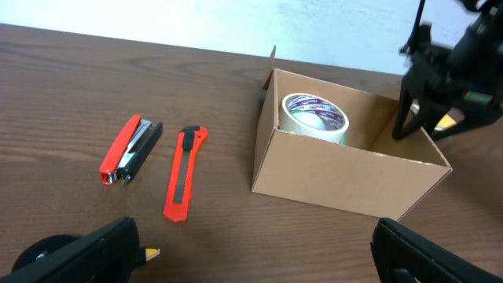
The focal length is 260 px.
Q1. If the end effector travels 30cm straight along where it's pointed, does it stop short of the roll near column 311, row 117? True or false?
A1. false

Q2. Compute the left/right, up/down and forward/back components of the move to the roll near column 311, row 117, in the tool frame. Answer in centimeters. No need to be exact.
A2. Move the gripper 7cm right, 4cm down and 23cm forward.

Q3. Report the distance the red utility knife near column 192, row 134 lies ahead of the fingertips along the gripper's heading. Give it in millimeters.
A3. Still 240mm.

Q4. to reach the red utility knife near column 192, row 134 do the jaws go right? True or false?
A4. false

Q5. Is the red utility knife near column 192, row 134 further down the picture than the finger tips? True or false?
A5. False.

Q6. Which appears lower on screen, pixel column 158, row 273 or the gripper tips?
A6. Pixel column 158, row 273 is lower in the 2D image.

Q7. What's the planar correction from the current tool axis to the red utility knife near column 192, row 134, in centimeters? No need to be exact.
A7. Shift 8cm left and 7cm down.

